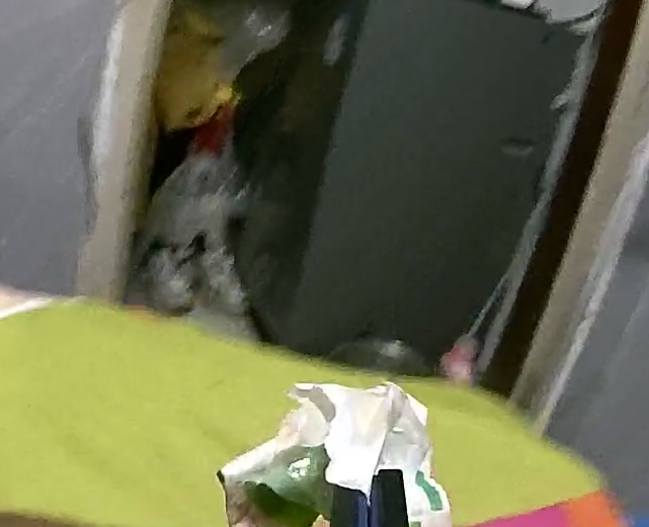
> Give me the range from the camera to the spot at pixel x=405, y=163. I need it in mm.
Looks like 1178mm.
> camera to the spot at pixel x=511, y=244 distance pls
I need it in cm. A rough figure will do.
It's roughly 131cm from the lens.
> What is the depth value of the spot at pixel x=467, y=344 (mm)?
It's 1175mm away.
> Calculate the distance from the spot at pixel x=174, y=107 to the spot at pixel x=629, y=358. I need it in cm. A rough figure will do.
Roughly 125cm.
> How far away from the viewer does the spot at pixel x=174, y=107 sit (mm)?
Close to 1582mm.
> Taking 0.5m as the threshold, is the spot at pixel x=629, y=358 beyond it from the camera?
yes
